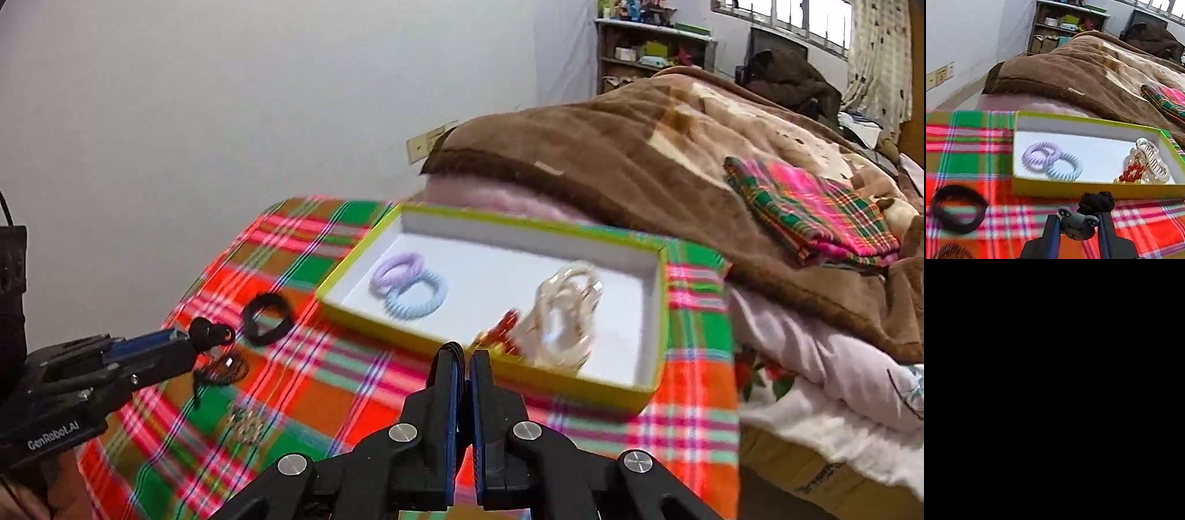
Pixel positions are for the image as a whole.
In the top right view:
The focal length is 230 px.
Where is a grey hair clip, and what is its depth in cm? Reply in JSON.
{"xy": [1078, 226], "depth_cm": 11.7}
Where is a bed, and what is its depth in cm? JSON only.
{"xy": [1081, 69], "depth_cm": 62.9}
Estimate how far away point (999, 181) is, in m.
0.278
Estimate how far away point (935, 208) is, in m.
0.205
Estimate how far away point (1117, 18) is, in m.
2.198
